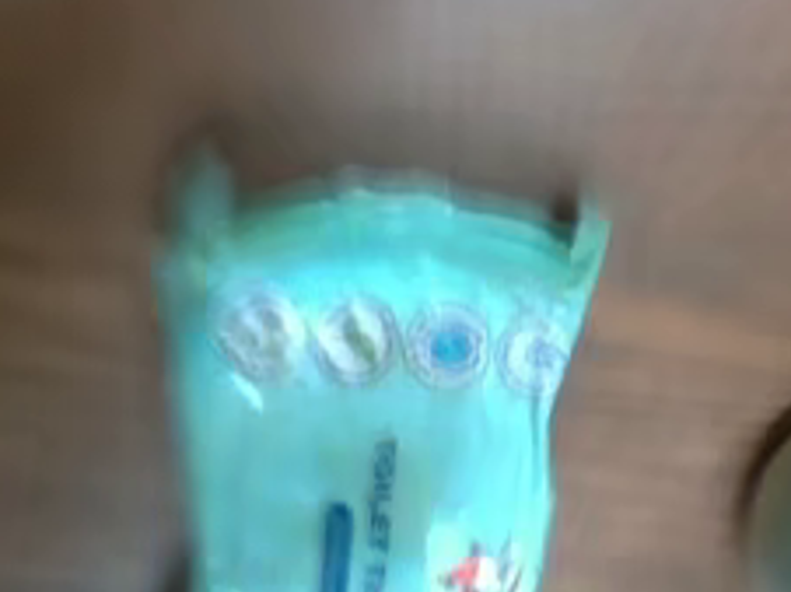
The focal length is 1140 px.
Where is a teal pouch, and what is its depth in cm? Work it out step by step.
Location: (379, 299)
Opposite edges: (186, 476), (552, 509)
Apparent size = sqrt((552 - 186)^2 + (509 - 476)^2) = 367 px
Physical size: about 6.4 cm
Depth = focal length * physical size / apparent size = 1140 * 6.4 / 367 = 19.9 cm
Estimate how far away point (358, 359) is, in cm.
18.7
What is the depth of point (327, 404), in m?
0.189
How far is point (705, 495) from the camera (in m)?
0.231
